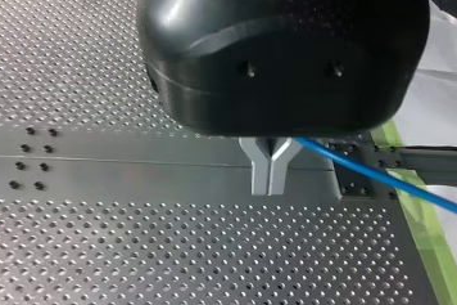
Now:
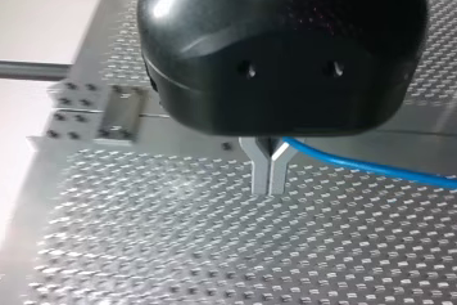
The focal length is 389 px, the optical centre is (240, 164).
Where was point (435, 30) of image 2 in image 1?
hidden
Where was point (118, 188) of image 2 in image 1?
out of view
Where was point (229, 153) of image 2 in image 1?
[15, 193]
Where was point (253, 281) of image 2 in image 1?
out of view
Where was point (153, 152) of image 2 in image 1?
out of view
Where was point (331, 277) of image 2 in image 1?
out of view
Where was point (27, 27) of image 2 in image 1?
out of view
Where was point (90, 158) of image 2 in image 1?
out of view
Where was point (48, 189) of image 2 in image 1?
out of view
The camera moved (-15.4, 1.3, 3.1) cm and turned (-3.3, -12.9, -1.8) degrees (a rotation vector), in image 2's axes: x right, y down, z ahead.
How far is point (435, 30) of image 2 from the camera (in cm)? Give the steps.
In image 1: hidden, so can't triangulate
Depth by eye ≈ 65.3 cm
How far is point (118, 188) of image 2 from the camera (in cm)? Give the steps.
In image 1: out of view, so can't triangulate
Depth by eye ≈ 49.5 cm
